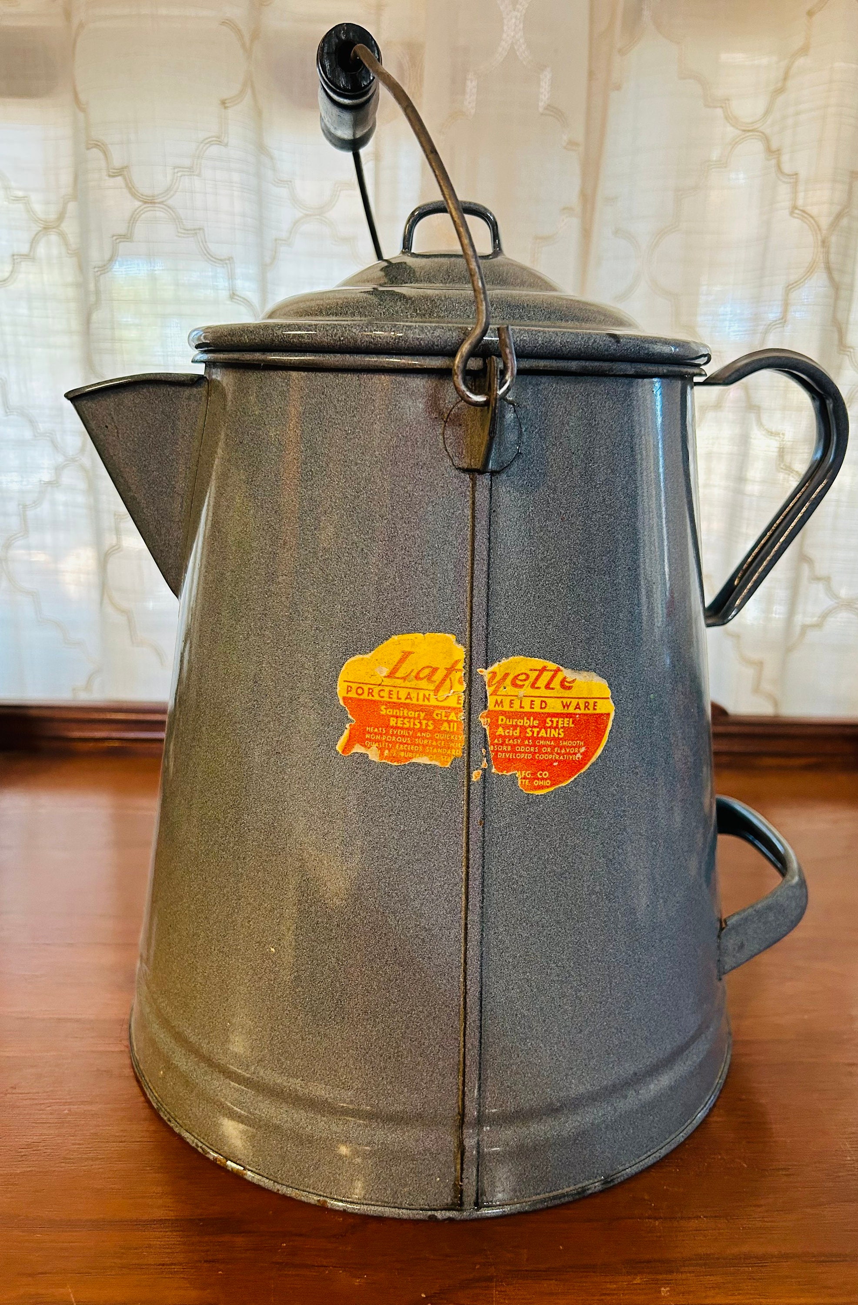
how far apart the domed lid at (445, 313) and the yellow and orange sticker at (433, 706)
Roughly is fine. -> 5 in
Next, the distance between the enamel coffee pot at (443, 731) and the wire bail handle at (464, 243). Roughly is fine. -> 6 in
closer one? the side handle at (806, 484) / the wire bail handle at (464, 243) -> the wire bail handle
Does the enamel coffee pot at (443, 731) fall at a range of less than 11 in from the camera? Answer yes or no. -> no
